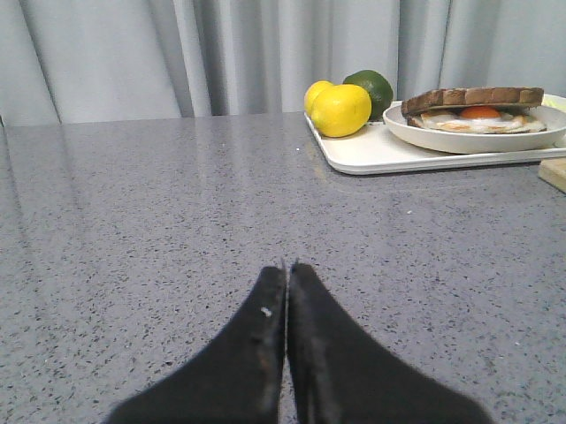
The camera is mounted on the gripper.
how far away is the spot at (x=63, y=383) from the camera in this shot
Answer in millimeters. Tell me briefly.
It's about 203 millimeters away.
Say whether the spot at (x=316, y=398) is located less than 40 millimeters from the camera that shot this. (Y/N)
N
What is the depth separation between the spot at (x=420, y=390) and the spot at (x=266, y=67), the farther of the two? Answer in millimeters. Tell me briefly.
Depth difference is 655 millimeters.
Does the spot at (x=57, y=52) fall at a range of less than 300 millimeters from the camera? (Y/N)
N
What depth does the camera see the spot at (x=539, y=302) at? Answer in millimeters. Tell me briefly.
The camera is 238 millimeters from the spot at (x=539, y=302).
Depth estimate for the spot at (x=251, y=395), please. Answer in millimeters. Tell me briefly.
It's 63 millimeters away.
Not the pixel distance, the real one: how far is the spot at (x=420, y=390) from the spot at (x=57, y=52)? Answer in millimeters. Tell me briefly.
Around 725 millimeters.
